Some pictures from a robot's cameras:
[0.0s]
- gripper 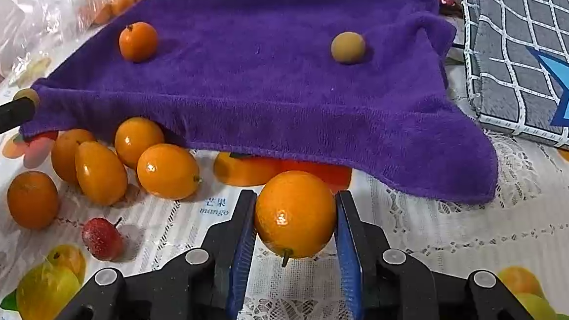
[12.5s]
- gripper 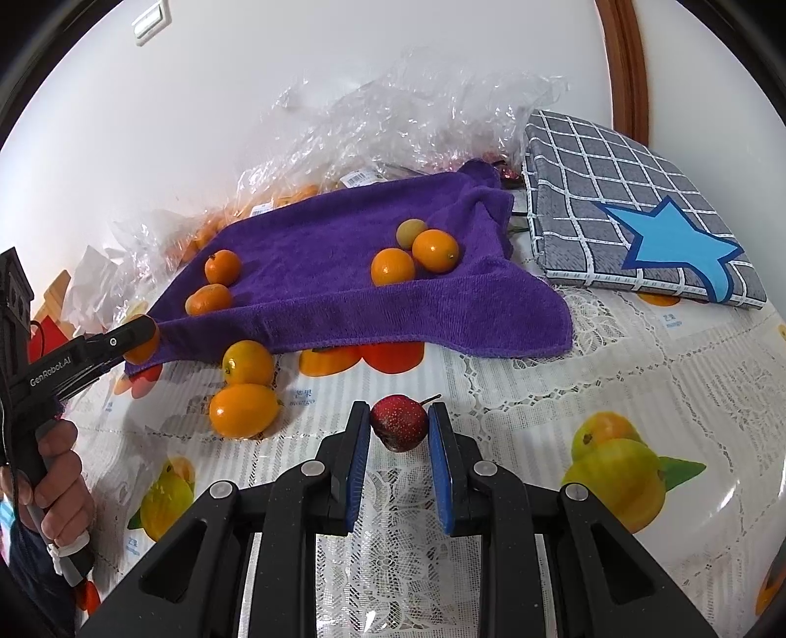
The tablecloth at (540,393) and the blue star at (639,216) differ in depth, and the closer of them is the tablecloth.
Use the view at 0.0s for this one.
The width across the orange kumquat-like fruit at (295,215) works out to 31 mm.
